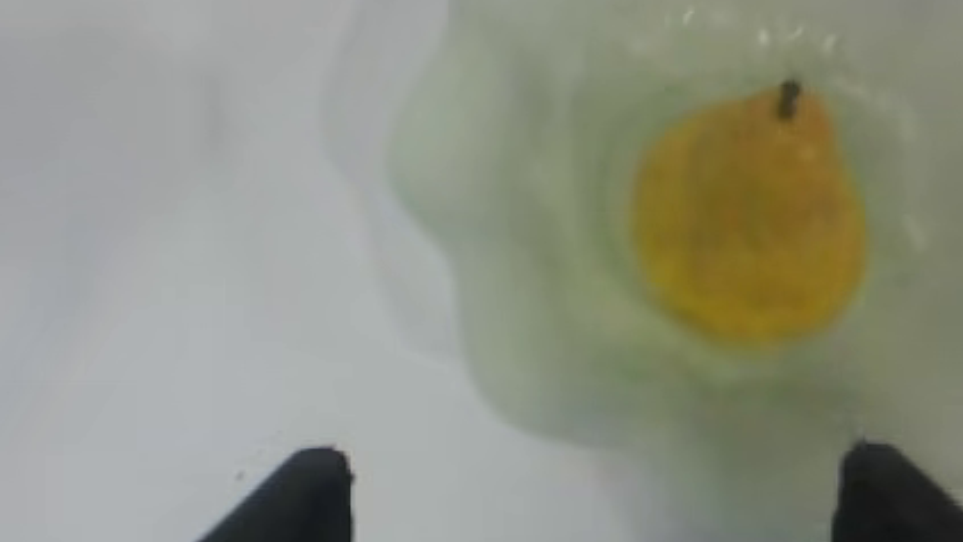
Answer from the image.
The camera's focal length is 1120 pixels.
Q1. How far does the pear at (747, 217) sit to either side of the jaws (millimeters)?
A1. Right by 42 millimeters.

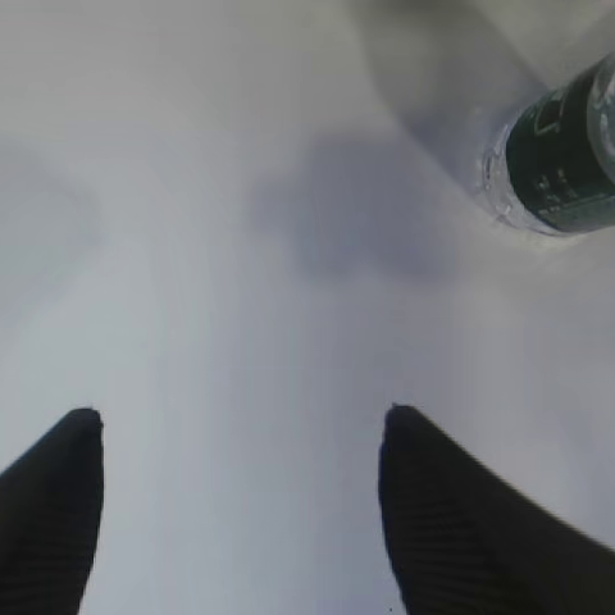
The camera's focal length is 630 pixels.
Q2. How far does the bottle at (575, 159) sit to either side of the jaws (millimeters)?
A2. Right by 113 millimeters.

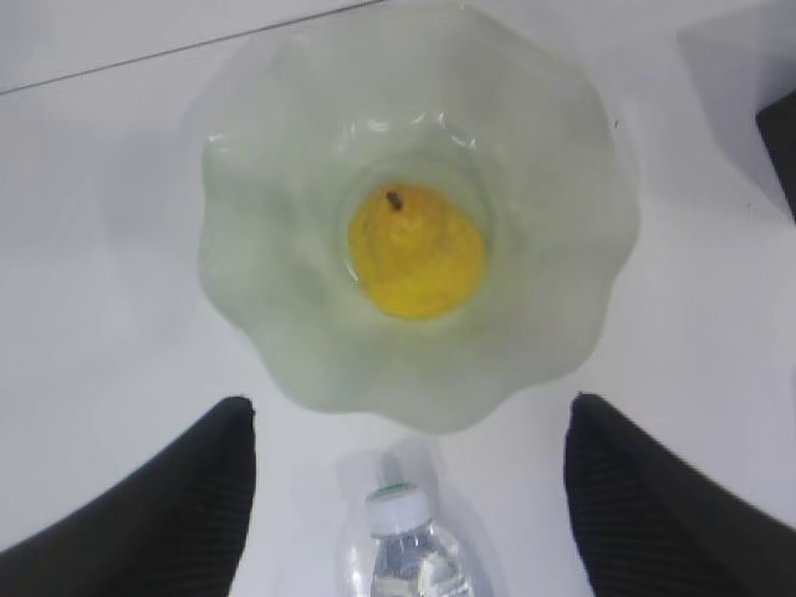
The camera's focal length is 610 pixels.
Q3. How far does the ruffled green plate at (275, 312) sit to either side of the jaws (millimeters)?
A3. Left by 74 millimeters.

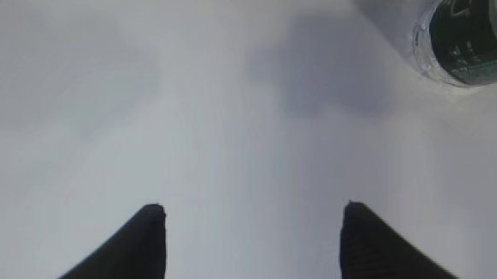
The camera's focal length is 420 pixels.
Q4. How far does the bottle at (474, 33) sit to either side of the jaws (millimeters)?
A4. Right by 108 millimeters.

